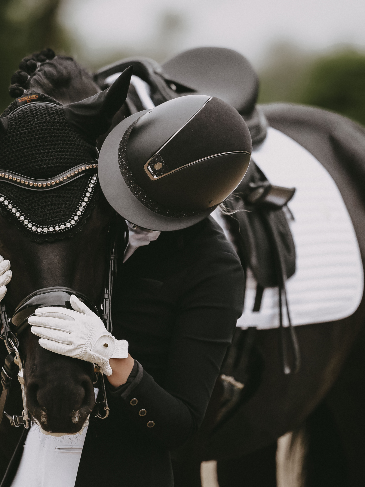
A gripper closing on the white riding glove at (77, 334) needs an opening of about 0.09 m.
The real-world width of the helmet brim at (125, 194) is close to 0.20 m.
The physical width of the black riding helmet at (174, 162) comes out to 0.23 m.
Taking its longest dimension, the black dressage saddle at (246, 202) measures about 0.98 m.
